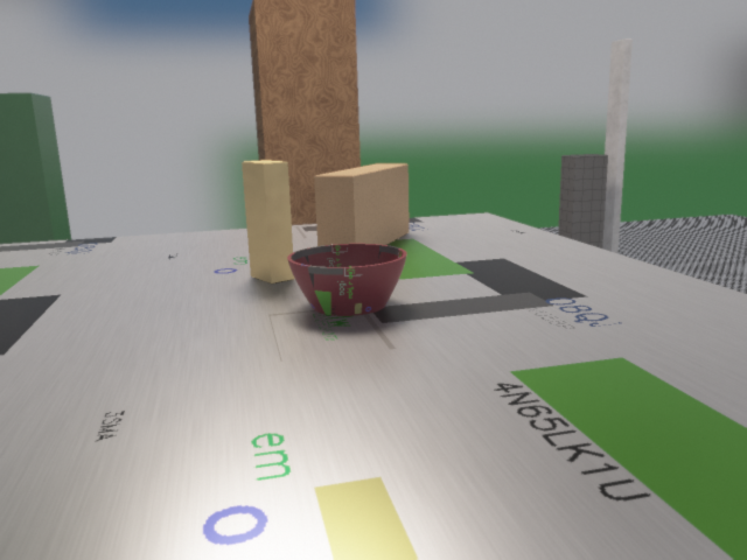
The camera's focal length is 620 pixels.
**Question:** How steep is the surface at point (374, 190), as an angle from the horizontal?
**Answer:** Roughly 90°

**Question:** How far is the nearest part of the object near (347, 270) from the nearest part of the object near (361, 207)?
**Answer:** Roughly 0.088 m

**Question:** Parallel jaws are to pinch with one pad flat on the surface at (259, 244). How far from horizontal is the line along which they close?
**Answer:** Roughly 0°

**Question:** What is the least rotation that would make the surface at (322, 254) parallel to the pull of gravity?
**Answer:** Roughly 16°

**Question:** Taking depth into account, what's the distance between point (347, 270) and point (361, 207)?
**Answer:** Roughly 0.172 m

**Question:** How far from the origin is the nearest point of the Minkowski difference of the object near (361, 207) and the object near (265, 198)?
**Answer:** Roughly 0.053 m

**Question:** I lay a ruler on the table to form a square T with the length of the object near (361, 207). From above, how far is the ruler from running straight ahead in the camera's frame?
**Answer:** Roughly 69°

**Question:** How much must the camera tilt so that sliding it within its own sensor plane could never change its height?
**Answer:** Roughly 76°

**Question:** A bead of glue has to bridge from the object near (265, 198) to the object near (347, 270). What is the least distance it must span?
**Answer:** Roughly 0.044 m

